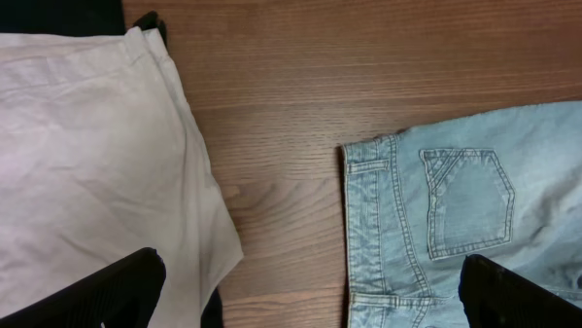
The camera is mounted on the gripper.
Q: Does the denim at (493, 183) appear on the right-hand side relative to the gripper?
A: Yes
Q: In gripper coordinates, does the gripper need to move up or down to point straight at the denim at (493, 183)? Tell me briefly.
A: Move the gripper down.
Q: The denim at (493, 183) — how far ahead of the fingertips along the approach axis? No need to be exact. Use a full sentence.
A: The remaining forward travel before the fingers are even with the denim at (493, 183) is 11 in.
